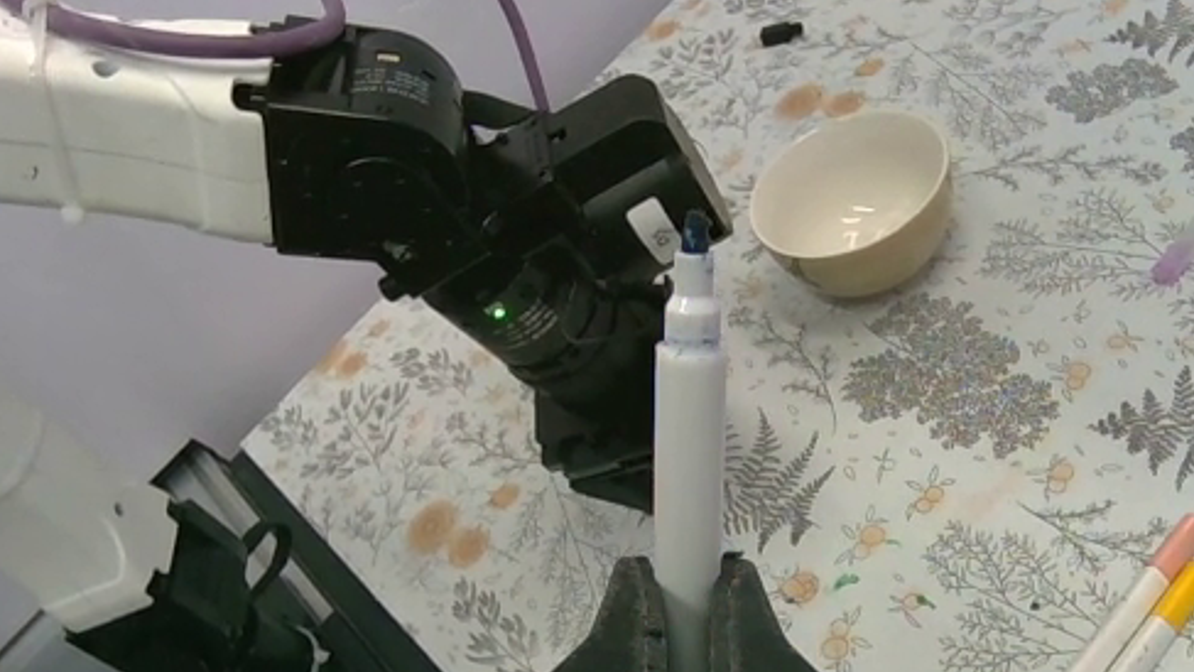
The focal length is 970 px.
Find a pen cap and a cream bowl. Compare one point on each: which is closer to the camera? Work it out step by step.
Pen cap: pixel (1190, 584), depth ≈ 39.0 cm
Cream bowl: pixel (847, 209), depth ≈ 58.7 cm
Depths: 39.0 < 58.7
Closer to the camera: pen cap
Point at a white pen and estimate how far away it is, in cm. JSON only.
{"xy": [690, 361], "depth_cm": 11.8}
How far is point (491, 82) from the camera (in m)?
0.84
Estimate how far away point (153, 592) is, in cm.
46.9
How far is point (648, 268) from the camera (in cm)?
38.2
